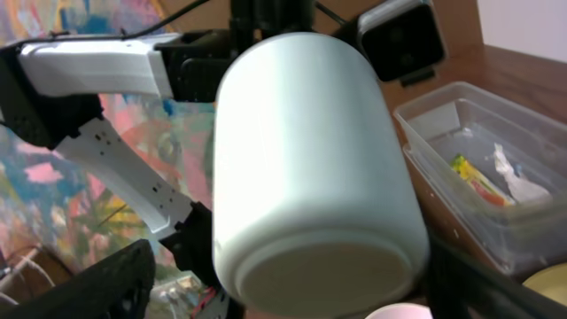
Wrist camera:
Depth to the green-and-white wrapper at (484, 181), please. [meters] 0.421 m.
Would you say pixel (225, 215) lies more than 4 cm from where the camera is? Yes.
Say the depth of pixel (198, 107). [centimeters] 90.2 cm.
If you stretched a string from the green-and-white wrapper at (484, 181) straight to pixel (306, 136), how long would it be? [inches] 17.8 in.
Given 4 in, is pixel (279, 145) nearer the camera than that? Yes.
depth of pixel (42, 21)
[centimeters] 82.2 cm.
